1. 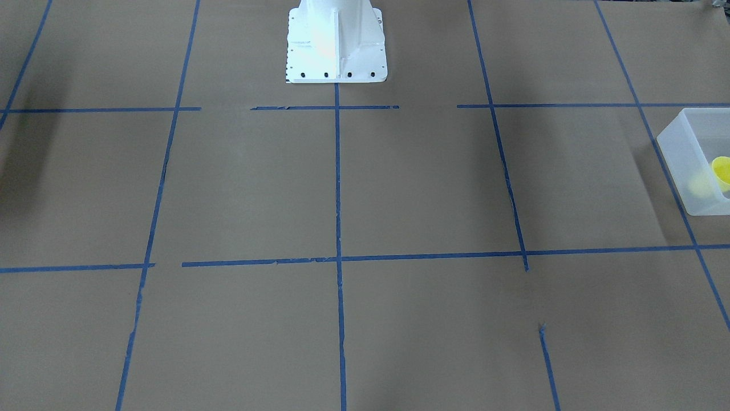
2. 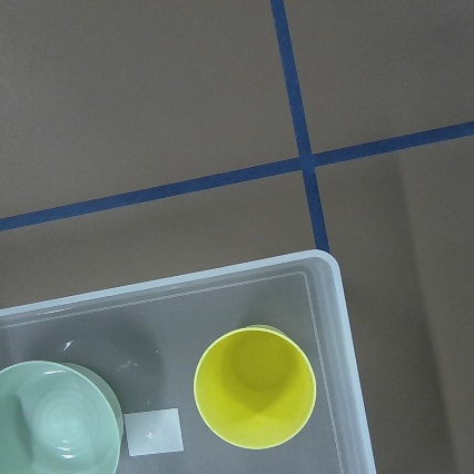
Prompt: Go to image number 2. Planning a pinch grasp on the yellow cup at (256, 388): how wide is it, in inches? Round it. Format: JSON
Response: {"result_in": 3}

